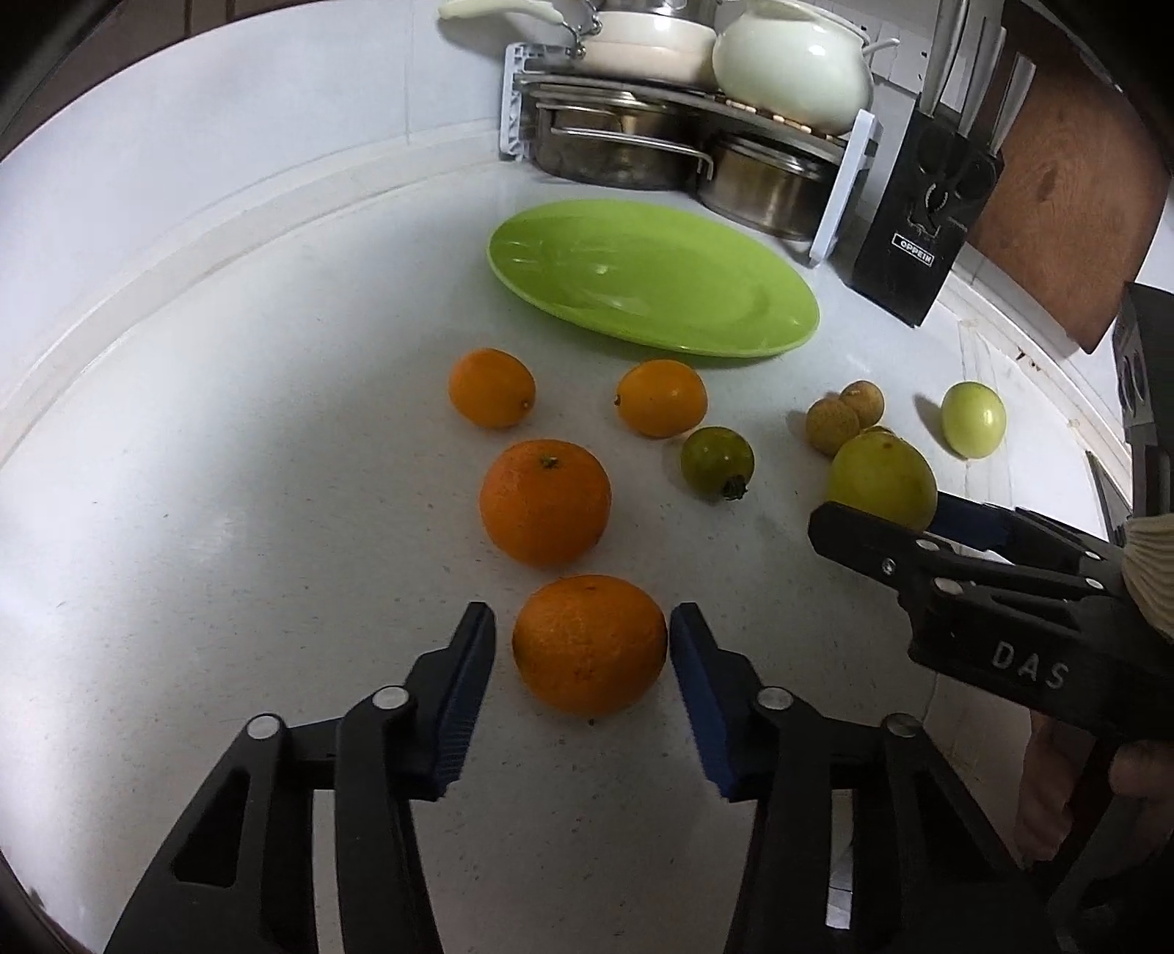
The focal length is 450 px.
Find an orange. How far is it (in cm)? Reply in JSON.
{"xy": [588, 637], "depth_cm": 10.4}
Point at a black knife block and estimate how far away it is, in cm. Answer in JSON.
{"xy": [915, 256], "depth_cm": 27.7}
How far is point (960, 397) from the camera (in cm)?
20.0
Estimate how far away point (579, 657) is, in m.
0.102
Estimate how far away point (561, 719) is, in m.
0.125
